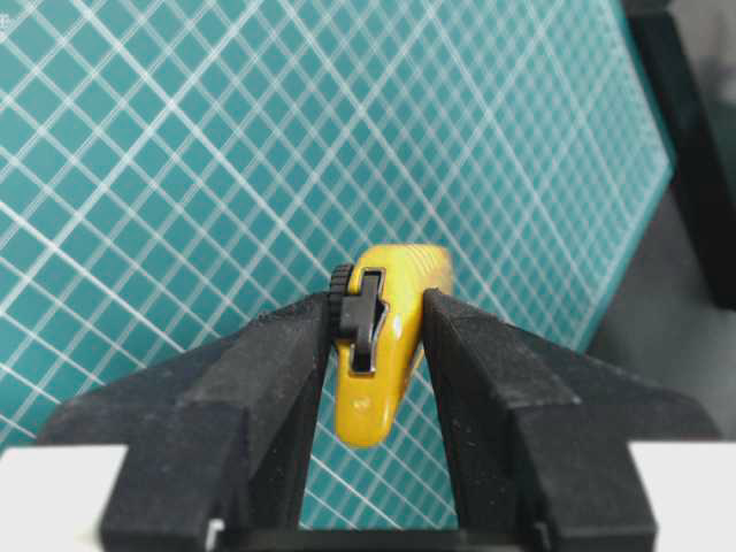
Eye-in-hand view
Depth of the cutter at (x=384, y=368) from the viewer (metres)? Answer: 0.144
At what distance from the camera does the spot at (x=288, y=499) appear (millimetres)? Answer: 116
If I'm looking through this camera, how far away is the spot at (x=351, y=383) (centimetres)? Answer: 14.4
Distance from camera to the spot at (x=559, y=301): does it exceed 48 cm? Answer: No.
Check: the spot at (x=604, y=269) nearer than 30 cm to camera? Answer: No.
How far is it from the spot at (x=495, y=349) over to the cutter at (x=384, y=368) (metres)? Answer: 0.036
